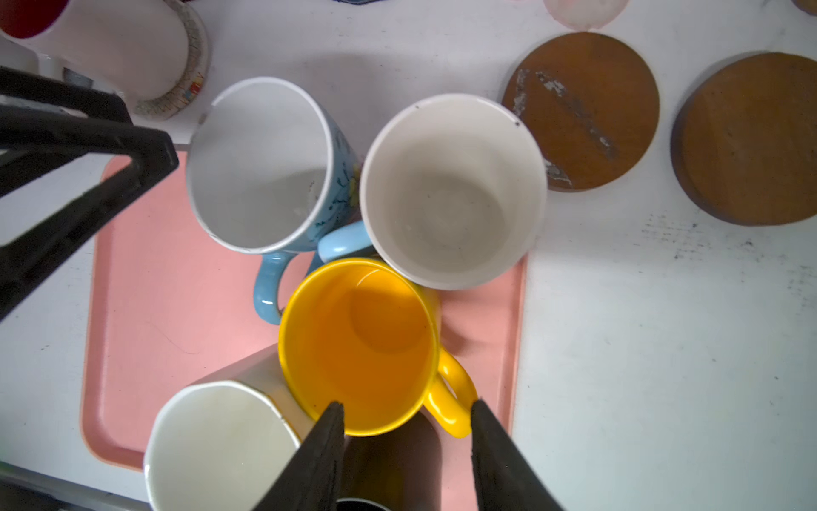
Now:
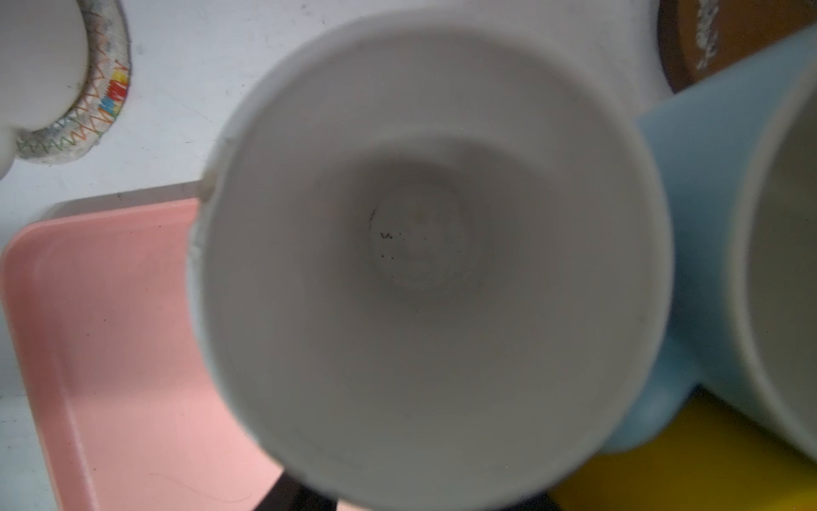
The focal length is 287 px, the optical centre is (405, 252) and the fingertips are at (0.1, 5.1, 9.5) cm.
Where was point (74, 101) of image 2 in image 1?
[171, 89]
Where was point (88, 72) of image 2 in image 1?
[182, 75]
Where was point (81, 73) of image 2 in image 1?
[178, 75]
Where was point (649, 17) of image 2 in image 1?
[499, 89]
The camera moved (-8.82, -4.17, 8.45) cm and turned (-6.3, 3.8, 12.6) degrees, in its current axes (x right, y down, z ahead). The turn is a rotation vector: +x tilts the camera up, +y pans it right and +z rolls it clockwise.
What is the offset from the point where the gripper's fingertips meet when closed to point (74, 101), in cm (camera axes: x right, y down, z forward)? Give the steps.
Same point in image 1: (171, 89)
Lens distortion: small
Without the rotation = (171, 89) rotated by (6.3, -3.8, -12.6) degrees = (82, 98)
Parallax in x = 82 - 74 = 8 px, too small to triangulate
Depth by eye ≈ 14.5 cm
Right of the camera ≈ -16.8 cm
Down from the camera ≈ -7.1 cm
From the fingertips = (right, down, depth) - fingertips = (-16.8, -7.1, 14.5) - (0.1, 5.1, 9.5) = (-16.9, -12.2, 5.0) cm
Would the fingertips close on that exact spot? no
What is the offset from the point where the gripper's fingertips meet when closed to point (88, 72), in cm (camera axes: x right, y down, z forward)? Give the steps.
Same point in image 1: (182, 75)
Lens distortion: small
Without the rotation = (182, 75) rotated by (6.3, -3.8, -12.6) degrees = (89, 80)
Parallax in y = 80 - 72 = 8 px, too small to triangulate
Depth by eye ≈ 14.6 cm
Right of the camera ≈ -16.2 cm
Down from the camera ≈ -8.6 cm
From the fingertips = (right, down, depth) - fingertips = (-16.2, -8.6, 14.6) - (0.1, 5.1, 9.5) = (-16.3, -13.7, 5.1) cm
Would the fingertips close on that exact spot? no
